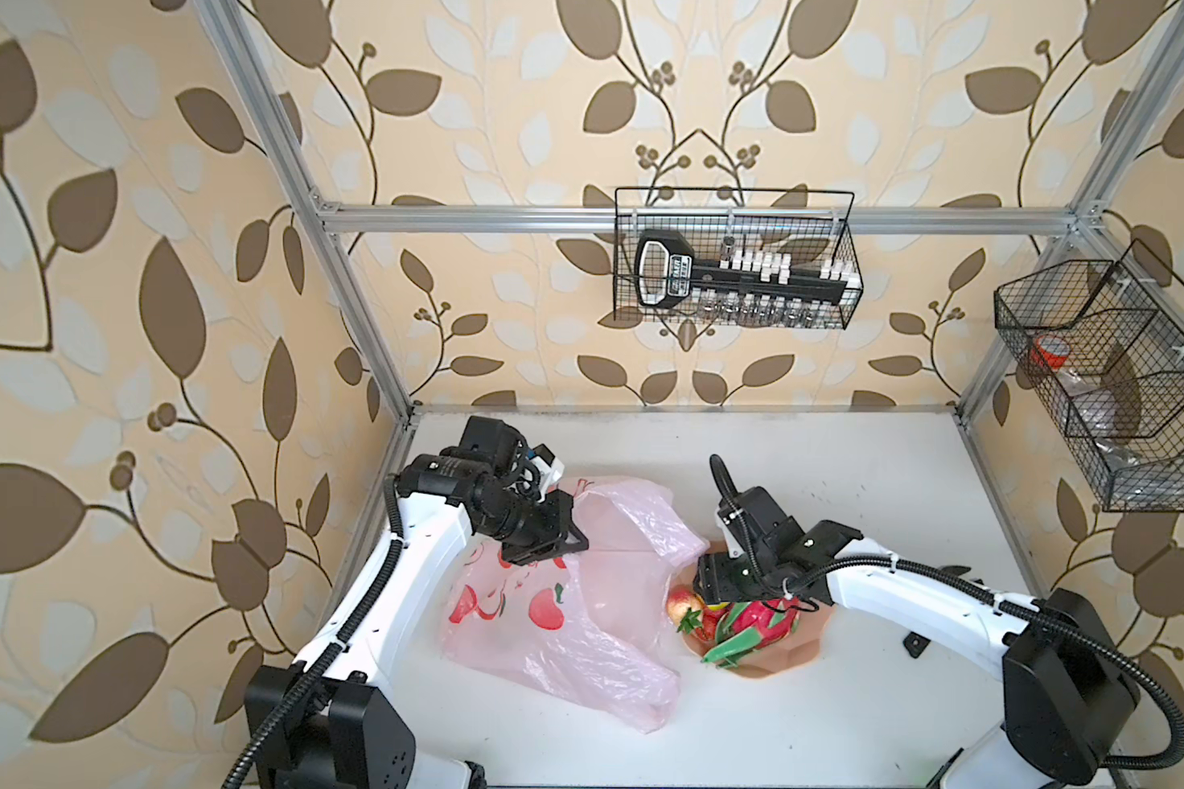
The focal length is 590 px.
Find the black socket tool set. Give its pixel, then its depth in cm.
(740, 283), 85.7 cm
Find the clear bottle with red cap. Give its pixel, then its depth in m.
(1103, 410), 0.802 m
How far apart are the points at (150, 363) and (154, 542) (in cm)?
19.7
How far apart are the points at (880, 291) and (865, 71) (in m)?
0.359
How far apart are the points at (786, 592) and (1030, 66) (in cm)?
77.1
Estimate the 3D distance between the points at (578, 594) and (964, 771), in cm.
45.6
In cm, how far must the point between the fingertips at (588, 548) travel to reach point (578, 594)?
7.1
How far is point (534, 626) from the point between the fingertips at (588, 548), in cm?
11.9
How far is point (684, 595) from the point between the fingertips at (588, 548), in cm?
16.4
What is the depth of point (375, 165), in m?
0.890
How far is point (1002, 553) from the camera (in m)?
1.025
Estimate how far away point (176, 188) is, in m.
0.689
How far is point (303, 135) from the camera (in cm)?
85.9
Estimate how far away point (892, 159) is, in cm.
87.4
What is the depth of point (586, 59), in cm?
78.2
